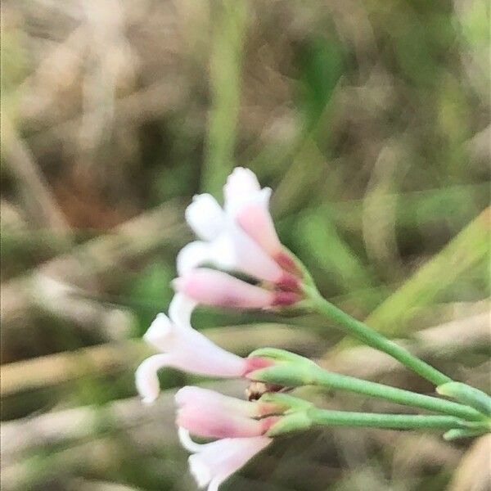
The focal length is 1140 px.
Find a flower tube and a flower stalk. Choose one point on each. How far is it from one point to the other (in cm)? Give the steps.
Flower tube: at (186, 352), depth ≈ 5.0 cm
Flower stalk: at (343, 382), depth ≈ 4.8 cm
Offset in the image plane ≈ 0.7 cm
Depth offset = 5.0 − 4.8 = 0.2 cm
Straight-line distance = √(offset in the image plane² + depth offset²) = √(0.7² + 0.2²) = 0.7 cm
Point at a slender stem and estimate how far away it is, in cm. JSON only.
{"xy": [394, 395], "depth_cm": 4.7}
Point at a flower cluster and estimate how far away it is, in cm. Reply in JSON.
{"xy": [222, 288], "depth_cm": 5.1}
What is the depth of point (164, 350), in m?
0.050
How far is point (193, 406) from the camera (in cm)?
5.0
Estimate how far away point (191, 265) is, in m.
0.050
